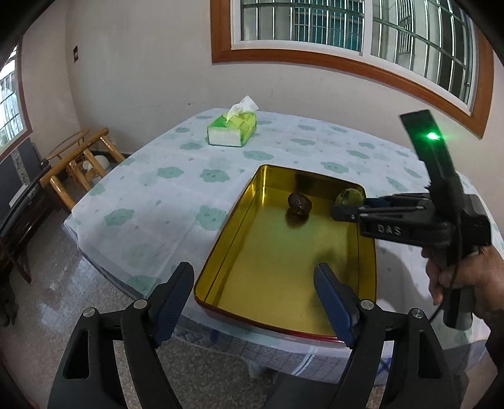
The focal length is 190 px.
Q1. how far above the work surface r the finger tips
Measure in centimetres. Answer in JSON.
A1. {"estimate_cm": 10}

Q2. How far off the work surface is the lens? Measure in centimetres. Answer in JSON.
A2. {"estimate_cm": 21}

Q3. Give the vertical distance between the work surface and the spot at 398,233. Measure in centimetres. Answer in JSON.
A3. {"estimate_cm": 12}

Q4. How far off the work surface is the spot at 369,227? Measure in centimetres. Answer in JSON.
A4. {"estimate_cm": 11}

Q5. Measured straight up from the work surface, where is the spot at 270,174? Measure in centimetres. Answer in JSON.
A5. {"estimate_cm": 4}

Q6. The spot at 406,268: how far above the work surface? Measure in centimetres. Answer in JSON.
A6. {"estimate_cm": 0}

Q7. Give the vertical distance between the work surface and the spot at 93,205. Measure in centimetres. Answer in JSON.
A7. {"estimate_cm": 0}

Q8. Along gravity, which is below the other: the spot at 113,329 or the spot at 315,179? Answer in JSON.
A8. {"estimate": "spot at 315,179"}

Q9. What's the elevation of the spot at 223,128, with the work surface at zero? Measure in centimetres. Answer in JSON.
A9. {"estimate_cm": 5}

